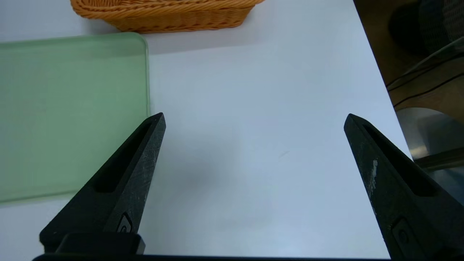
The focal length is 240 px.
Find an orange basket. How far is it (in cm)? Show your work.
Position in the image: (144, 16)
Edges: (82, 16), (245, 16)
Apparent size = 245 − 82 = 163 px
Actual size ≈ 24.5 cm
Distance = focal length × actual size ÷ apparent size = 240 × 24.5 ÷ 163 = 36.1 cm
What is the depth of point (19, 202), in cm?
32.3
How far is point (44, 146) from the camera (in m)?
0.347
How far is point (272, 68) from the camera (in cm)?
40.6
